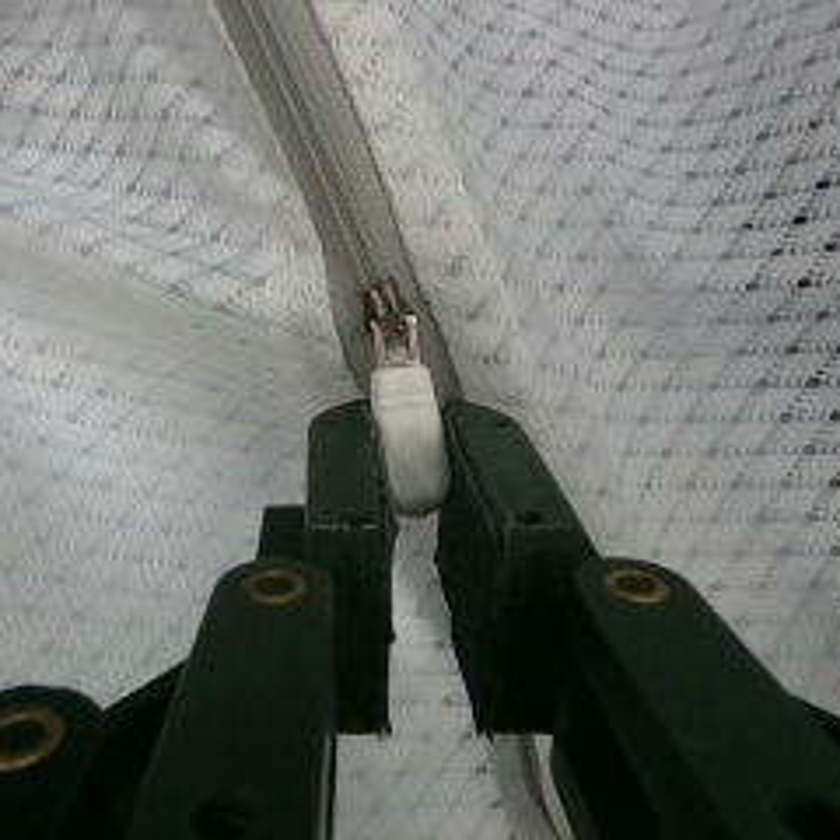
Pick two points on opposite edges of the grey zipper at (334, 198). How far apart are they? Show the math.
True size: about 1.0 cm
Endpoints: (309, 208), (381, 182)
Size in pixels = sqrt((381 - 309)^2 + (208 - 182)^2) = 77 px
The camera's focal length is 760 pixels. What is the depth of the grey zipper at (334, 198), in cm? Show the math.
Distance from the camera = focal length * true size / size in pixels = 760 * 1.0 / 77 = 9.9 cm
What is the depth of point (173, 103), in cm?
10.7
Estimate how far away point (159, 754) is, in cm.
5.0
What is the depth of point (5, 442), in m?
0.132
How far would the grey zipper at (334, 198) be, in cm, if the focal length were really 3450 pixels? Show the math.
Distance from the camera = focal length * true size / size in pixels = 3450 * 1.0 / 77 = 44.8 cm
